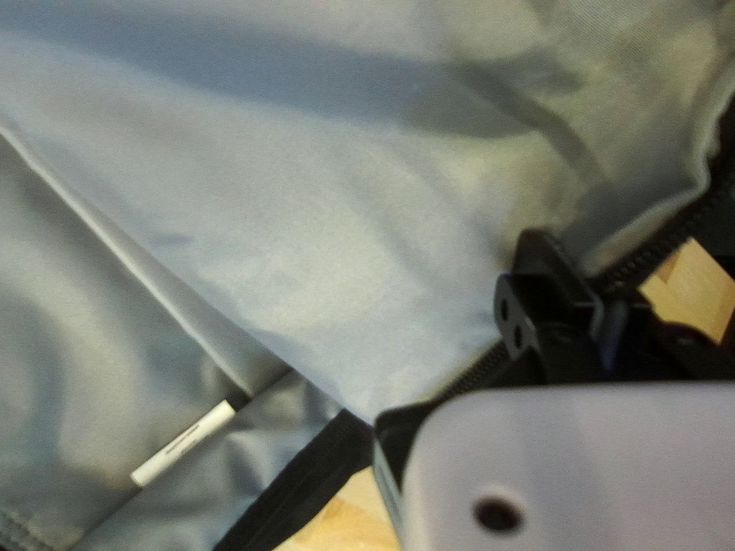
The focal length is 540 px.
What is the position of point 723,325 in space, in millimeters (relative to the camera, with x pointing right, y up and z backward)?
(265, -37, -410)

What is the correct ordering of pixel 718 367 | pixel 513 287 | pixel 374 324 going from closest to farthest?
pixel 718 367 < pixel 513 287 < pixel 374 324

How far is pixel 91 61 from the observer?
0.470 ft

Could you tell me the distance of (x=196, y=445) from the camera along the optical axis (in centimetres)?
23.9

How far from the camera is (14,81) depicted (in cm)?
14.3

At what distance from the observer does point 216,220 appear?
0.508 feet

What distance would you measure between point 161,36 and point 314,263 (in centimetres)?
7.6

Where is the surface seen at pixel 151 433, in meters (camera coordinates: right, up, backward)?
(-0.094, -0.069, -0.230)

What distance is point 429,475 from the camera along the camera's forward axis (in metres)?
0.07

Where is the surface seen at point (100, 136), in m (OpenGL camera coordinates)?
(-0.075, 0.039, -0.148)

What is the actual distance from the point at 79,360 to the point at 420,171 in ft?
0.53

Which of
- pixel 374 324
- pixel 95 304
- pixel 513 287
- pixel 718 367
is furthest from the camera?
pixel 95 304

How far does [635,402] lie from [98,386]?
20.8 cm

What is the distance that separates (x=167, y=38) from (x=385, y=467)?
12.5 centimetres

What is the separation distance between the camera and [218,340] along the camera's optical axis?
0.787 ft

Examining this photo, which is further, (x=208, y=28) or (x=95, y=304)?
(x=95, y=304)

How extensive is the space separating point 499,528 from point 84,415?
0.20 m

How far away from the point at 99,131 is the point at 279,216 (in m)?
0.06

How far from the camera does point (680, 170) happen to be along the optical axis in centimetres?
15.1

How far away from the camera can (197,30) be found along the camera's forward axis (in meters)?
0.14

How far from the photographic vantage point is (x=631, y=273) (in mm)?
141

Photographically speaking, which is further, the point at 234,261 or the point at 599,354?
the point at 234,261

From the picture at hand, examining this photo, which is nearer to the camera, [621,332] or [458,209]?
[621,332]
